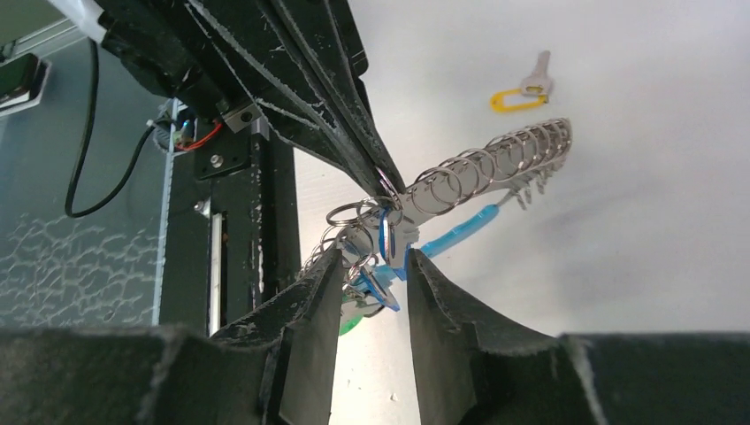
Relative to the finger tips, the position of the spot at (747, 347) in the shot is lower.
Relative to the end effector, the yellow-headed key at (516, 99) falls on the right.
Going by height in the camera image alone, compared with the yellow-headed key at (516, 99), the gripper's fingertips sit lower.
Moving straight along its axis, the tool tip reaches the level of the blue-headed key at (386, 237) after 8 mm.
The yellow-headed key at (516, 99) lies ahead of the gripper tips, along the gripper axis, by 219 mm.
